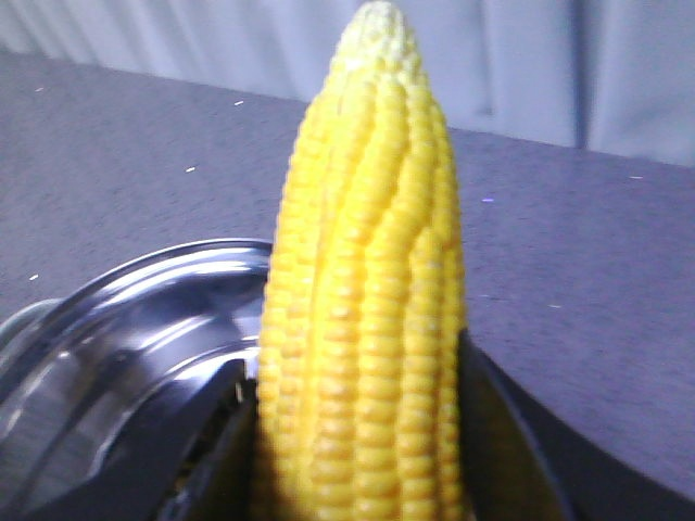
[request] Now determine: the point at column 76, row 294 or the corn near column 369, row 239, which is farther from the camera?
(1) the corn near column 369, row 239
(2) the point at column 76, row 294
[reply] 2
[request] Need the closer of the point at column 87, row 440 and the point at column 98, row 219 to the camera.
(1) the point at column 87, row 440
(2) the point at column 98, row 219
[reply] 1
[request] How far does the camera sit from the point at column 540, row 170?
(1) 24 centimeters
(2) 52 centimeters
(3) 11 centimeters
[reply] 2
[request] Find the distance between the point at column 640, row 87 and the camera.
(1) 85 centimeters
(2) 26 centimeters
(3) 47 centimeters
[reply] 3
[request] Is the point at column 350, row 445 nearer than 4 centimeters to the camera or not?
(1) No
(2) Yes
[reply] 1
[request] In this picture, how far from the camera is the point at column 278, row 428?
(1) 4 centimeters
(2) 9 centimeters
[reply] 2
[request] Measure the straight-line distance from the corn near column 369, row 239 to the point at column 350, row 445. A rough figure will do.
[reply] 4 centimeters.
